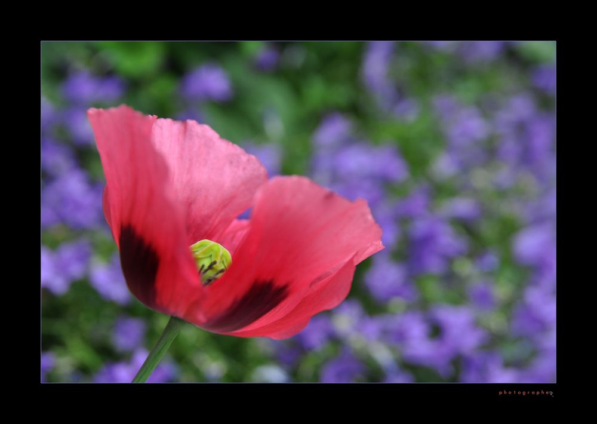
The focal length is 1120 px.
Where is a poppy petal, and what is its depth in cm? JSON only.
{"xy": [143, 211], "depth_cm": 35.5}
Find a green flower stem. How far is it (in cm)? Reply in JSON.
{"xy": [159, 349], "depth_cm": 36.2}
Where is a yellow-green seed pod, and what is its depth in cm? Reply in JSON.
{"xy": [210, 260], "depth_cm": 37.3}
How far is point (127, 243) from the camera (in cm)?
37.2
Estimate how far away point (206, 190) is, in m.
0.40
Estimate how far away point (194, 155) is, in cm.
39.6
